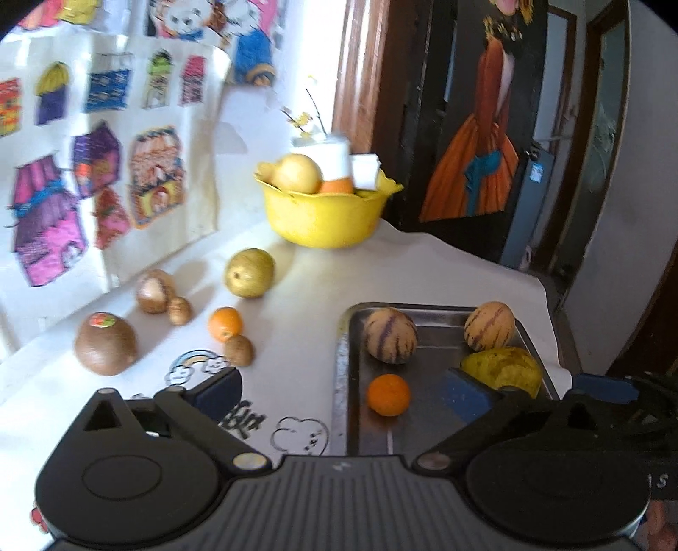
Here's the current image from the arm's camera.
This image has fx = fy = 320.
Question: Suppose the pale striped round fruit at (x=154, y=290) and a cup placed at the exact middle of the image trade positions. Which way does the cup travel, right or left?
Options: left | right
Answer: left

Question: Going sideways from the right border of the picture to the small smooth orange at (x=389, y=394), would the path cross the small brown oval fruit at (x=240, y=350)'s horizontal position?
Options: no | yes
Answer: no

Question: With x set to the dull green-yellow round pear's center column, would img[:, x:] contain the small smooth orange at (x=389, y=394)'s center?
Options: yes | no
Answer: yes

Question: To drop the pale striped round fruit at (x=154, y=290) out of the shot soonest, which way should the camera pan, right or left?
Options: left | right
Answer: right

